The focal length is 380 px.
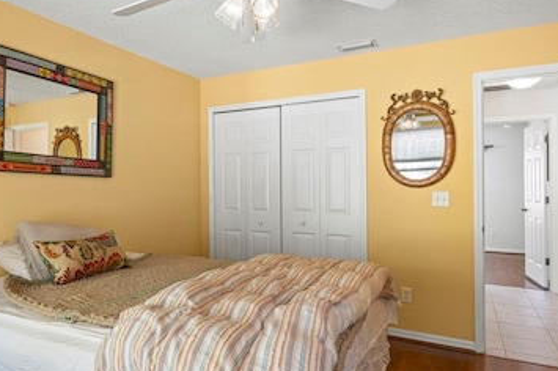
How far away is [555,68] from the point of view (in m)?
3.08

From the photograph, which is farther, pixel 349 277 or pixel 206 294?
pixel 349 277

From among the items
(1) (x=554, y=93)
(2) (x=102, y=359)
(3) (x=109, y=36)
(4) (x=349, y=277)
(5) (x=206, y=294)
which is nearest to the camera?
(2) (x=102, y=359)

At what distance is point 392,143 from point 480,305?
145 centimetres

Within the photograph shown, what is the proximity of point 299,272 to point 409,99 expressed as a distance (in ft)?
6.87

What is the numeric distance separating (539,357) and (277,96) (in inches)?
119

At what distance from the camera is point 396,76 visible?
349cm

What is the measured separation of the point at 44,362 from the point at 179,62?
2.98 meters

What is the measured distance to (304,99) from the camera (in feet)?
12.4

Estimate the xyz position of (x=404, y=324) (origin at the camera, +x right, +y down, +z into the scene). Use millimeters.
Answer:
(1030, 1193, 3407)

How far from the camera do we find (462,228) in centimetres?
327

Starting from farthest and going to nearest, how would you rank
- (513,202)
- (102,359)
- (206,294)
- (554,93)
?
(513,202)
(554,93)
(206,294)
(102,359)

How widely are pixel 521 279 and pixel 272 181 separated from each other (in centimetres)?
409

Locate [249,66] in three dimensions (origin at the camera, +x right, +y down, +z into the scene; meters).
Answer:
(-0.34, -1.17, 3.85)

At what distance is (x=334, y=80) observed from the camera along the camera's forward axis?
3689 millimetres

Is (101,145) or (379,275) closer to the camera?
(379,275)

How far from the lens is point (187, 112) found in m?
4.04

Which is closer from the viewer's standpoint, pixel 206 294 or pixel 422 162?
pixel 206 294

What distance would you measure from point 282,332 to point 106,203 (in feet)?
7.71

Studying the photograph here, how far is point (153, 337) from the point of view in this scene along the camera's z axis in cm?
112

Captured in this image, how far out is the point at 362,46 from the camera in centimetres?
340

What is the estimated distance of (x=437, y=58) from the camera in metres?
3.38

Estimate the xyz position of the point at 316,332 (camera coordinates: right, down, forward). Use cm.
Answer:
(10, 45, 119)
